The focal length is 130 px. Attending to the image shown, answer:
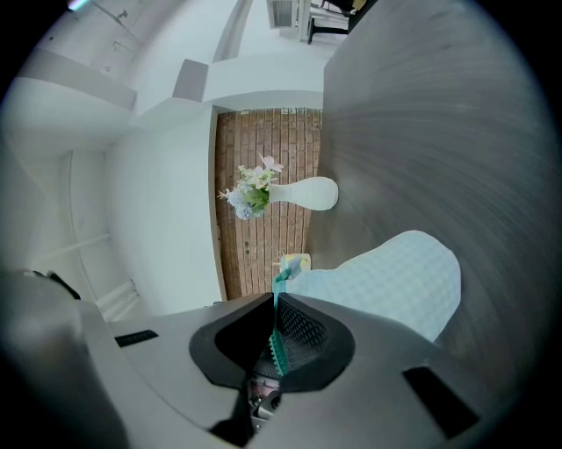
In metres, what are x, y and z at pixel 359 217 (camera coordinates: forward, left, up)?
(0.253, -0.171, 0.023)

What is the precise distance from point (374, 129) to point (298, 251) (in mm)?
929

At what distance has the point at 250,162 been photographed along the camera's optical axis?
910 millimetres

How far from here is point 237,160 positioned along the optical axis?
2.984ft

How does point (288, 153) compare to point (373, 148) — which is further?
point (288, 153)

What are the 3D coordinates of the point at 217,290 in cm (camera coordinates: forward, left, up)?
(101.1, 51.4, -52.4)

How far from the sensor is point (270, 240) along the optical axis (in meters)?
1.03

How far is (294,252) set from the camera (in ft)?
3.39

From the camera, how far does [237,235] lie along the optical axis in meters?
1.03

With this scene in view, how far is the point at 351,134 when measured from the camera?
24.9cm

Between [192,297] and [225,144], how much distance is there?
1.38 metres

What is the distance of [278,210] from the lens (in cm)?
97.1

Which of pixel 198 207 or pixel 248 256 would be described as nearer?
pixel 198 207

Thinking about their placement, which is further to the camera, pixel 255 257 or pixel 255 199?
pixel 255 257

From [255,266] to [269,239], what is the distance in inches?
10.25

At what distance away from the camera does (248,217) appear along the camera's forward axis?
34.0 centimetres

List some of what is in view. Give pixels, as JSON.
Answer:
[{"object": "teal zipper", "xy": [282, 281]}]

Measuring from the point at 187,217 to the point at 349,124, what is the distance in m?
1.08
